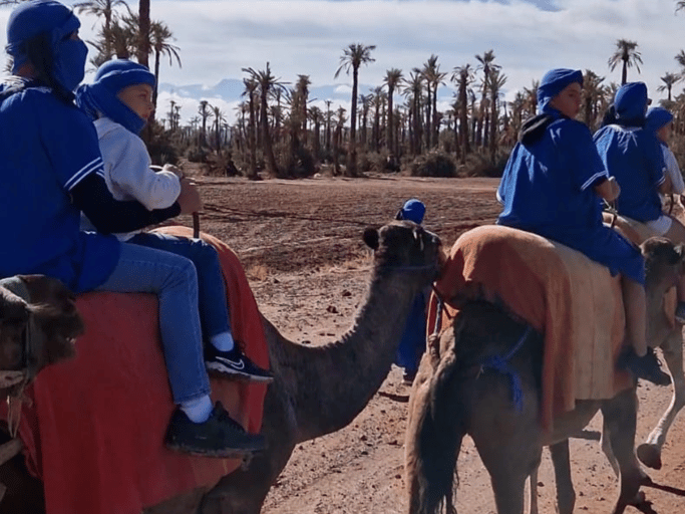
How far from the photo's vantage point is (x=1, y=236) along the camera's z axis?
3.39 metres

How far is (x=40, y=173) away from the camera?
135 inches

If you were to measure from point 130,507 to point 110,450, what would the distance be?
228mm

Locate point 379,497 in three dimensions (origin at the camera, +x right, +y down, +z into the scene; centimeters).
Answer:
(26, 166, 668)

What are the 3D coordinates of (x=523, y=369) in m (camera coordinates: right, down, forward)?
(0.98, 0.61, 5.22)

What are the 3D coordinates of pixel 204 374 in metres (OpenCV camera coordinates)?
(-0.55, 0.47, 3.87)

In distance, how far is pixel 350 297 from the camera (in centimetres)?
1268

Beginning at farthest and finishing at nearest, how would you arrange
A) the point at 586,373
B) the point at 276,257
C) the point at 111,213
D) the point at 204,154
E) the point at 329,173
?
the point at 204,154, the point at 329,173, the point at 276,257, the point at 586,373, the point at 111,213

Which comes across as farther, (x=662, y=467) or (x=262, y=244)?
(x=262, y=244)

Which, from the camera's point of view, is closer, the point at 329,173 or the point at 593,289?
the point at 593,289

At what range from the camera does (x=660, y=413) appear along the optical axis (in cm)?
893

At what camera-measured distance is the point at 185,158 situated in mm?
68238

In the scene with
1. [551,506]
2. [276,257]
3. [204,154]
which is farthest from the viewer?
[204,154]

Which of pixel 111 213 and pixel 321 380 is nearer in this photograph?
pixel 111 213

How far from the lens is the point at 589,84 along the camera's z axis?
208ft

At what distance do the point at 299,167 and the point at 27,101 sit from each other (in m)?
49.4

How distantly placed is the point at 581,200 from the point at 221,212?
20.0 m

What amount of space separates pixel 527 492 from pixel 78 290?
432 cm

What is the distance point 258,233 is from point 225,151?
1356 inches

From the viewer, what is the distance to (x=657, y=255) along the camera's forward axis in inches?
265

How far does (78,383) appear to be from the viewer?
11.6 ft

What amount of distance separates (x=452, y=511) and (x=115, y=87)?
9.04 ft

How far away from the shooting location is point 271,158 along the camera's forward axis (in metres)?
50.6
